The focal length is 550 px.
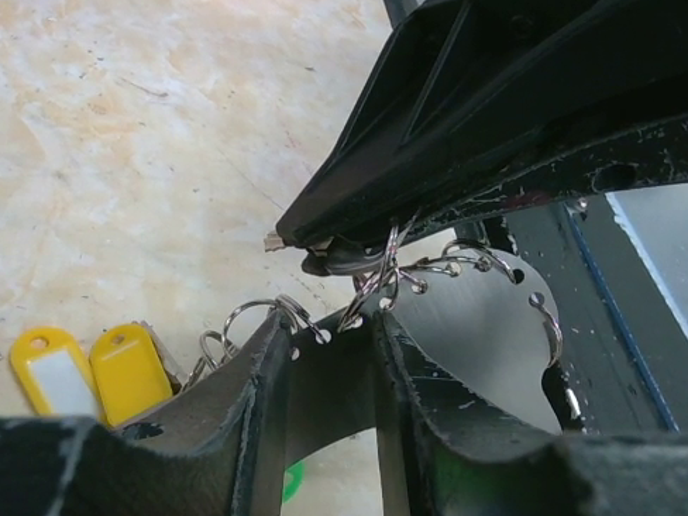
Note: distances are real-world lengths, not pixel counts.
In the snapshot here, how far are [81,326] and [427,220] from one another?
144 mm

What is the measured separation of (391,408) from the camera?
0.098 m

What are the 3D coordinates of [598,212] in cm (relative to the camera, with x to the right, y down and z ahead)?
(18.8, -3.4, 41.0)

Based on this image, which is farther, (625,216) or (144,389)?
(625,216)

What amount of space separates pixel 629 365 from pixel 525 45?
0.245 metres

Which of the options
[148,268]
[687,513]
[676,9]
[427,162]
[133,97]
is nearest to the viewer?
[687,513]

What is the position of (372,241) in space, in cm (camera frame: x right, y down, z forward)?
(0.7, -0.4, 13.8)

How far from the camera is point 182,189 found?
0.882 feet

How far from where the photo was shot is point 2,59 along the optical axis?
0.272 meters

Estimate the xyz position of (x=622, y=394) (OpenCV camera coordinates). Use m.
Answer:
(0.153, 0.075, 0.304)

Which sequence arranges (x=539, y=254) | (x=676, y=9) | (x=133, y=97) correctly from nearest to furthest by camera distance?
(x=676, y=9) → (x=133, y=97) → (x=539, y=254)

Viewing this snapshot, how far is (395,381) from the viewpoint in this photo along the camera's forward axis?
98 millimetres

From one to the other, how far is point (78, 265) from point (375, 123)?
0.459 ft

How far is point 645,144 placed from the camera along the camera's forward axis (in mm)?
121

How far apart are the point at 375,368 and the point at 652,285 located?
319 millimetres

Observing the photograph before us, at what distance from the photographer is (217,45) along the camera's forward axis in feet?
1.175

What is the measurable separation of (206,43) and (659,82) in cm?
30.0

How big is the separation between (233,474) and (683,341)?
367mm

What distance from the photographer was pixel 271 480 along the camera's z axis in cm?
10.1

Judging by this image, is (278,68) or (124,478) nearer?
(124,478)

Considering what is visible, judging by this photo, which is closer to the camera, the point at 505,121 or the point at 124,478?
the point at 124,478

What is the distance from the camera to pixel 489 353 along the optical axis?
0.485ft

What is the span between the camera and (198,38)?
354 millimetres
